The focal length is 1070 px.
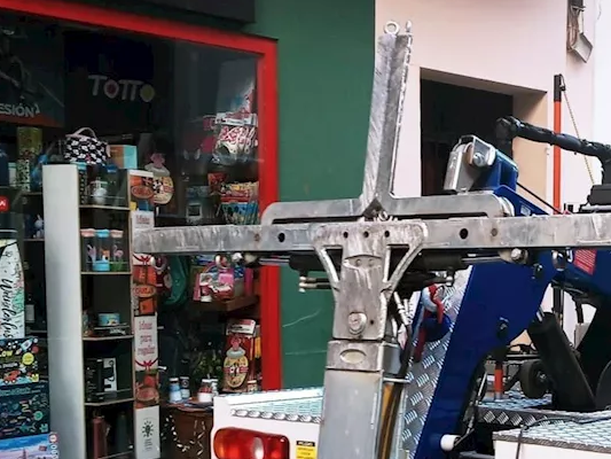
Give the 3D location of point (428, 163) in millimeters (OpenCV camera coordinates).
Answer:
(1114, -599, 9699)

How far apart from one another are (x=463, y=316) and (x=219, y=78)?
4.20 meters

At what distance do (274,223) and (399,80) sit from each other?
69cm

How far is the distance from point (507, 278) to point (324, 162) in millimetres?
4076

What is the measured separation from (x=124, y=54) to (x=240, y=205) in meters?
1.26

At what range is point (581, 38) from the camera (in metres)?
9.78

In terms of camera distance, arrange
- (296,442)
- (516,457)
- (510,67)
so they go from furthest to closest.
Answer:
(510,67)
(296,442)
(516,457)

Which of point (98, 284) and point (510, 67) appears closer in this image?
point (98, 284)

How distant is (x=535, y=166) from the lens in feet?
31.5

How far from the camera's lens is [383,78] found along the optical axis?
3.64 metres

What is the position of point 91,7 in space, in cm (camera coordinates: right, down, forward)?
(-122, -128, 655)

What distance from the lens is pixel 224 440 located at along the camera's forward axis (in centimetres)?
440

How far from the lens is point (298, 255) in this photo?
3810 mm

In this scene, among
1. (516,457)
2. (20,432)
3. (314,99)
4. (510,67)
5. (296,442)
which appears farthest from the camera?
(510,67)

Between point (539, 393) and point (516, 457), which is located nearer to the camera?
point (516, 457)

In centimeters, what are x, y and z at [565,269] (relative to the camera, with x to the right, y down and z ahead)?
(104, 16, 421)

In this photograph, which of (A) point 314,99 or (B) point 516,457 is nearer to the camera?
(B) point 516,457

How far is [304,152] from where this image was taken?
25.1ft

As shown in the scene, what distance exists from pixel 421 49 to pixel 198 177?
6.99ft

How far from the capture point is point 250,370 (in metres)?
7.47

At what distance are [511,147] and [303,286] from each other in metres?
5.98

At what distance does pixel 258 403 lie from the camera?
4562 mm

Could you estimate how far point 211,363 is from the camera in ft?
24.5
